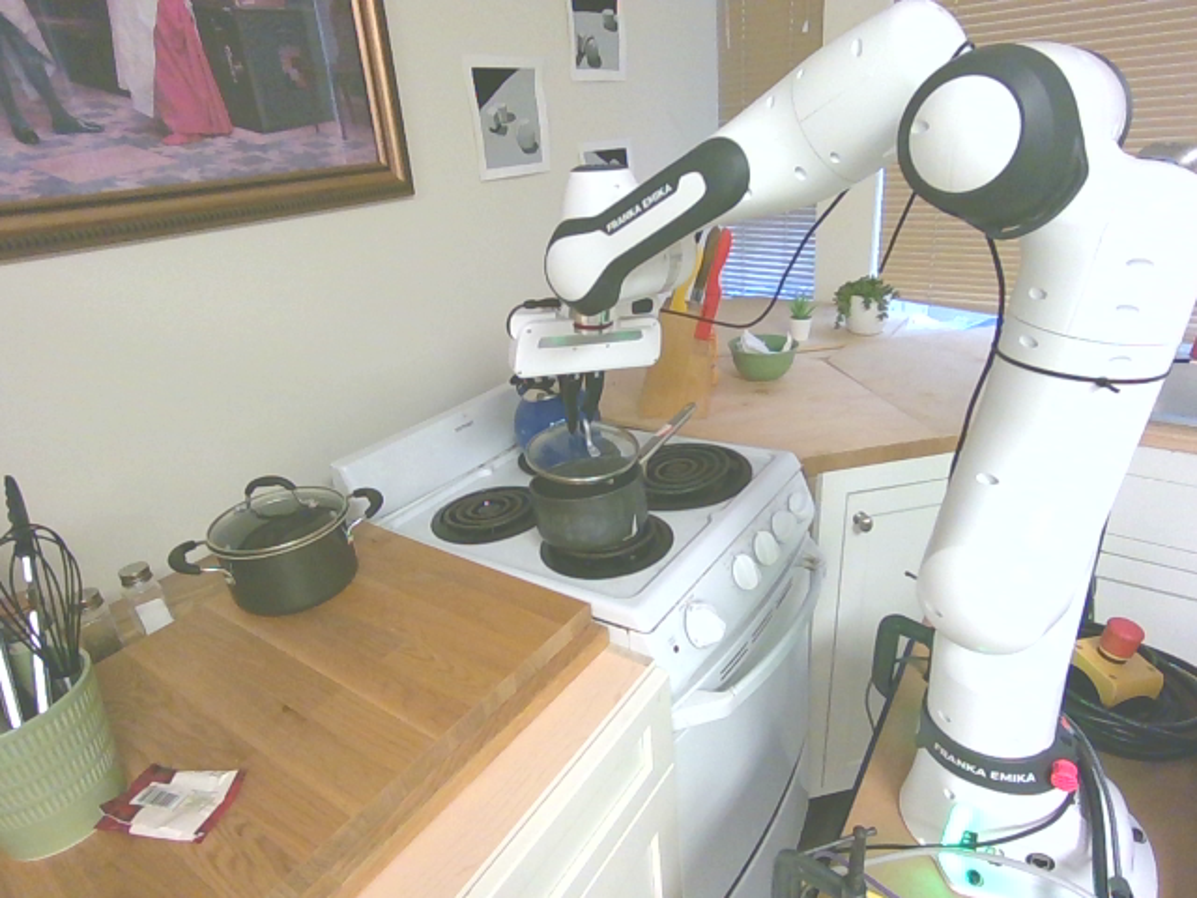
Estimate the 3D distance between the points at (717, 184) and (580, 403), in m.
0.412
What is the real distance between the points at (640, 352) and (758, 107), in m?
0.391
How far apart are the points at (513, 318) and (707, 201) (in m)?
0.332
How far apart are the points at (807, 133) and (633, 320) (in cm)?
37.3
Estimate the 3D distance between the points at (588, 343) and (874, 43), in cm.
48.0
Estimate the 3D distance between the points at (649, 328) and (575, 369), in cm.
10.9
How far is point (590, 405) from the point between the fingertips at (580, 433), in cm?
5.0
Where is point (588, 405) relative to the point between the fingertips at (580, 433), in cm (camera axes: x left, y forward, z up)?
-1.1, -3.2, 3.7
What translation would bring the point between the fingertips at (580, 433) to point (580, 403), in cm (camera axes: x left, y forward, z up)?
-0.1, -3.8, 3.9
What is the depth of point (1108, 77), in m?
0.507
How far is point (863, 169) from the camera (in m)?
0.617
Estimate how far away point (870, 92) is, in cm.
56.3
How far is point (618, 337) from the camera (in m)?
0.961
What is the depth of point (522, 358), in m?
0.925
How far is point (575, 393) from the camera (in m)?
0.987
